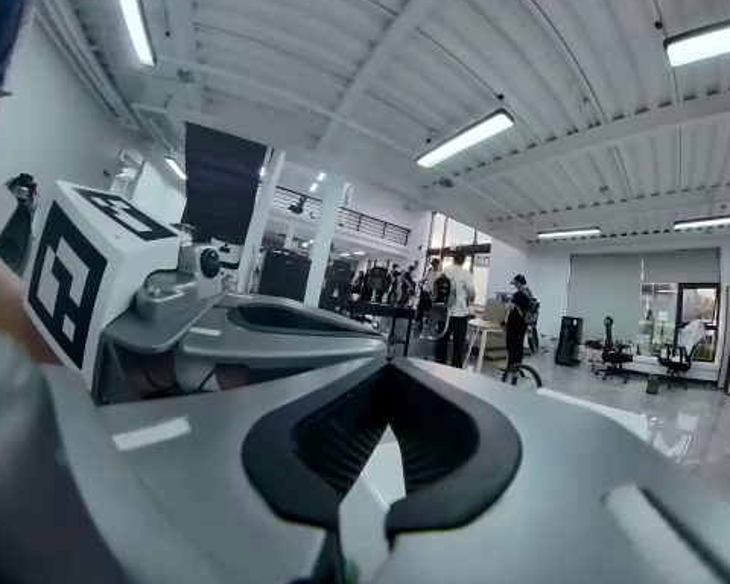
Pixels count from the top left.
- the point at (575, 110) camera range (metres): 1.1
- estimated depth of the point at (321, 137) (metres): 2.4
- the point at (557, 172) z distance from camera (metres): 2.0
